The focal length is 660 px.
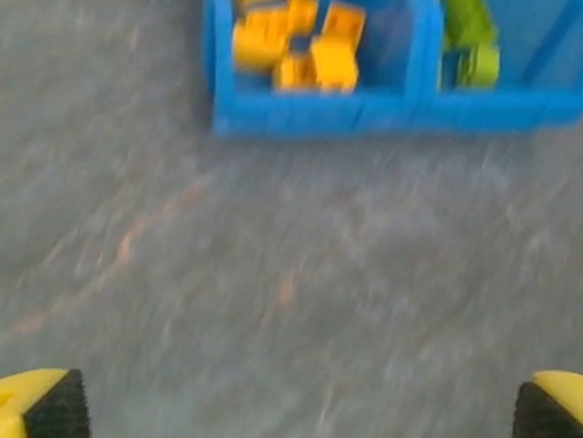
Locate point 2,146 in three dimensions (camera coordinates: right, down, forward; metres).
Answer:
(-0.211, -0.053, 0.472)

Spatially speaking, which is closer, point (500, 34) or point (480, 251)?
point (480, 251)

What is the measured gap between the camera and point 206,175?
48.9 centimetres

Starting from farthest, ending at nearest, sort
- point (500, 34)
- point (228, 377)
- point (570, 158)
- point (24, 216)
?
point (500, 34), point (570, 158), point (24, 216), point (228, 377)

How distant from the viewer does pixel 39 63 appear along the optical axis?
0.518m

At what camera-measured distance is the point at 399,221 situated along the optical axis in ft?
1.627

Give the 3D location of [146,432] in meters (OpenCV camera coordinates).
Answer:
(-0.084, 0.123, 0.391)

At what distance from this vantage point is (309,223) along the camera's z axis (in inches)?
19.01

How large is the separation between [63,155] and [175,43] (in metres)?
0.145

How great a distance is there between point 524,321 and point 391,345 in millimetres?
103

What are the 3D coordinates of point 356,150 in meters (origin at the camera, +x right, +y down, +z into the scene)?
(0.052, -0.056, 0.525)

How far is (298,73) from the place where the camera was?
501mm

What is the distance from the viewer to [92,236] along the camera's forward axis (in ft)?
1.470

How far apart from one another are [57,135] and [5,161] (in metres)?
0.041

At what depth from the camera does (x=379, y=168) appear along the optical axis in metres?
0.520

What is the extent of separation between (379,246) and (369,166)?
0.072m

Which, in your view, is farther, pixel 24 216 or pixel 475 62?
pixel 475 62

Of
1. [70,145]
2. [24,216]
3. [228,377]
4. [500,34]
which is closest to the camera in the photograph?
[228,377]

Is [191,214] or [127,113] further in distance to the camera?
[127,113]

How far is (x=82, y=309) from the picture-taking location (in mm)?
421

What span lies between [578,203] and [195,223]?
12.31 inches

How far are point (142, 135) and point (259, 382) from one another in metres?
0.208

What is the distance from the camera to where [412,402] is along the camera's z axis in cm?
42.7
